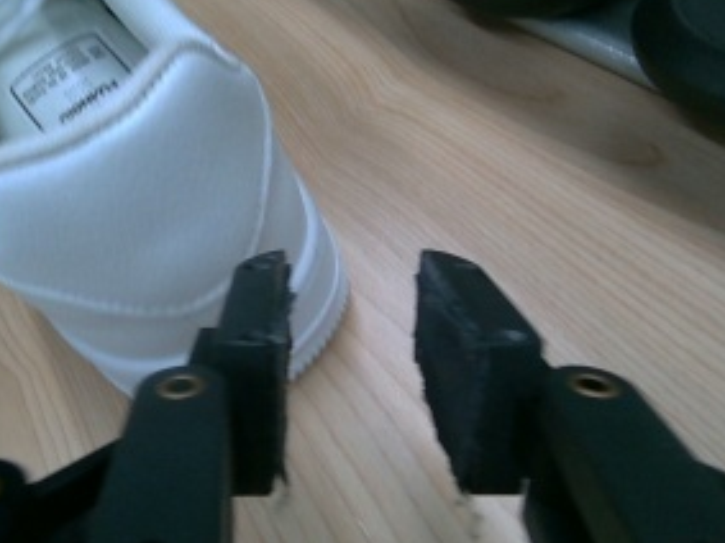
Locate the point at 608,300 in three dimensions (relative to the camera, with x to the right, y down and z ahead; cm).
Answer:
(6.9, 0.8, 16.4)

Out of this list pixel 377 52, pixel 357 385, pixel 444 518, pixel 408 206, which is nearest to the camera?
pixel 444 518

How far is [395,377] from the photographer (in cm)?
16.1

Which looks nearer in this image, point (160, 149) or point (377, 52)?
point (160, 149)

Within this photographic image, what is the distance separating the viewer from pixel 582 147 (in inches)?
7.63

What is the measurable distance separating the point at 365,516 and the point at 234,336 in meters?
0.091

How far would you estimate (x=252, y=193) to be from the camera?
12.4 centimetres

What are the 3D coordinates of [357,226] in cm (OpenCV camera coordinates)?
(-0.2, -1.5, 19.2)

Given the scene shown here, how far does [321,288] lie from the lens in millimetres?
156

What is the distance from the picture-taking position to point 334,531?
0.142m

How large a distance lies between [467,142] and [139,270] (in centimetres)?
13.1

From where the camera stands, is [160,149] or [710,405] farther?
[710,405]

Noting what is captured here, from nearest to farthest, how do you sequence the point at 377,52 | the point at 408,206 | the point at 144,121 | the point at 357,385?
1. the point at 144,121
2. the point at 357,385
3. the point at 408,206
4. the point at 377,52

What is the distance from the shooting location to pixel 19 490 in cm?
5.5

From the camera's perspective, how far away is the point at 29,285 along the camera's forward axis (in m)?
0.109

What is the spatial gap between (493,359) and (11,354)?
0.183 meters

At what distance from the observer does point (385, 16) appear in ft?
0.825

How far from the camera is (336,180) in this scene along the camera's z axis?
0.205 m

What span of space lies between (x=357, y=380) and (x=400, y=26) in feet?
0.534

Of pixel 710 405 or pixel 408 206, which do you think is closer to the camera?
pixel 710 405

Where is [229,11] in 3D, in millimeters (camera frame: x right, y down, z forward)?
(-68, -133, 278)

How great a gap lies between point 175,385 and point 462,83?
18.5 centimetres

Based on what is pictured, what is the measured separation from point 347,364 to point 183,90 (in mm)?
94
